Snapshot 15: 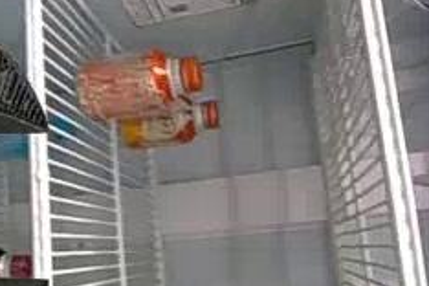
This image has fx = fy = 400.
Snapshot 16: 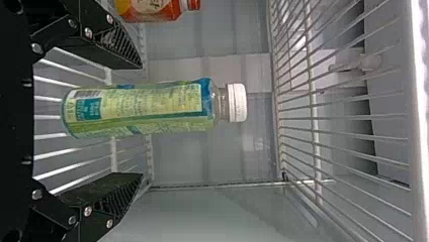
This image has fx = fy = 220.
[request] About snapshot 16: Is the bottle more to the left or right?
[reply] left
